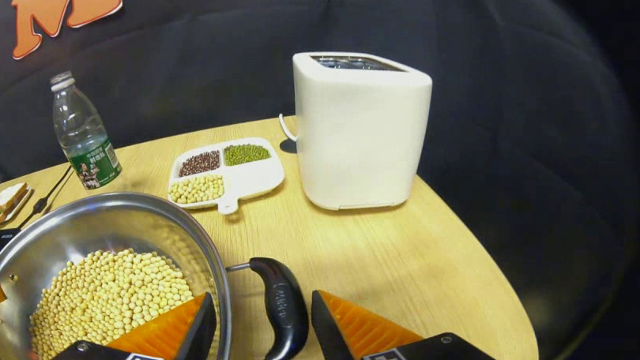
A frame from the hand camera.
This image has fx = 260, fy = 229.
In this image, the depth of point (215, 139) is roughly 17 inches.
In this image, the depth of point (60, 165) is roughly 15 inches.
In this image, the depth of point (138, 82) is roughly 16 inches.
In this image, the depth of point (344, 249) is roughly 9 inches.
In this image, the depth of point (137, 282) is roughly 6 inches.
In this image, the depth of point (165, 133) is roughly 20 inches.
